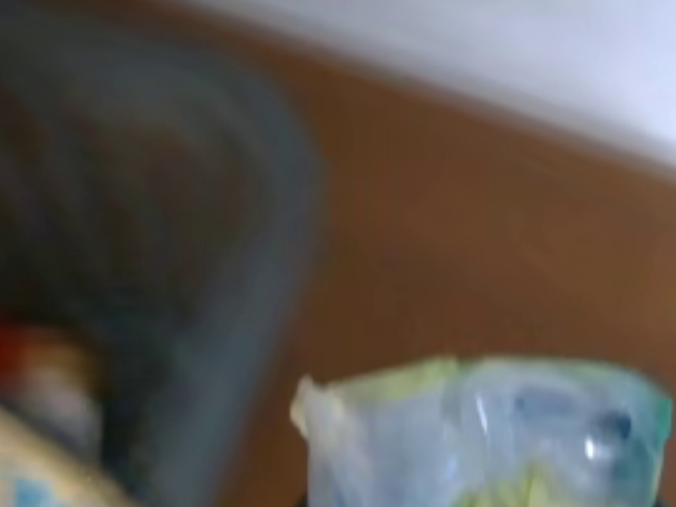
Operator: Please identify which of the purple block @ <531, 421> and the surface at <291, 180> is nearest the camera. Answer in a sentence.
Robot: There isn't a purple block in this view.
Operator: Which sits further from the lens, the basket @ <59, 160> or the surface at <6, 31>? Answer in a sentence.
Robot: Looking at the surface at <6, 31> and the basket @ <59, 160>, the one further back is the basket @ <59, 160>.
